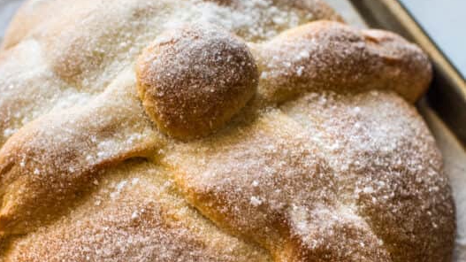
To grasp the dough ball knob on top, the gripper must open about 57 mm.
